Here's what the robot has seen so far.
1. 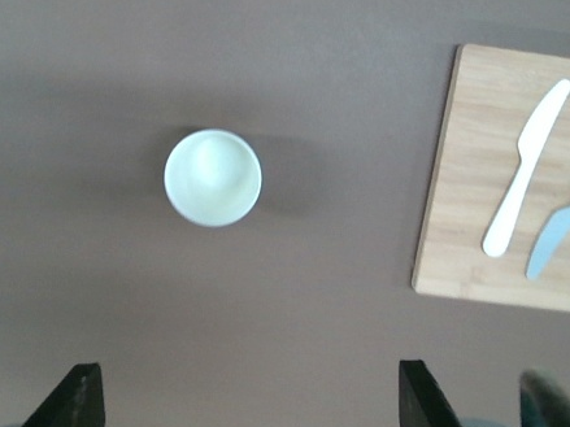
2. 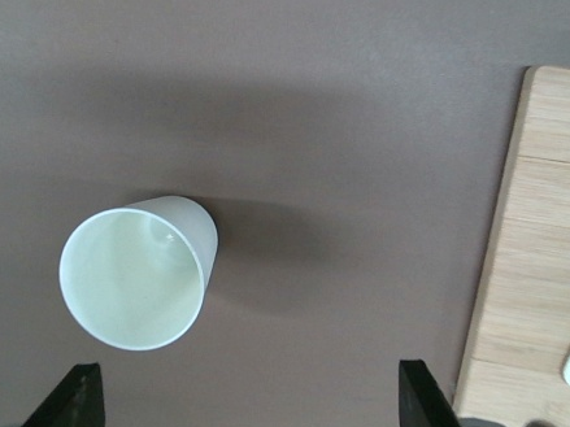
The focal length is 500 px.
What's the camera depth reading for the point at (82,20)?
0.304 metres
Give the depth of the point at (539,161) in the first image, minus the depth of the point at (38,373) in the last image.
0.097 metres
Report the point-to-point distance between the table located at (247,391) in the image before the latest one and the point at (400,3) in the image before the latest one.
0.408 metres
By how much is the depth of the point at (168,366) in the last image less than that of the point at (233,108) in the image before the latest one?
0.104 metres
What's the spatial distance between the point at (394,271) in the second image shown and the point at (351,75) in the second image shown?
0.127 metres
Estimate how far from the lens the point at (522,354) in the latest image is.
0.318 metres
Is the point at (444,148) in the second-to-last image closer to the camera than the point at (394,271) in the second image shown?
No
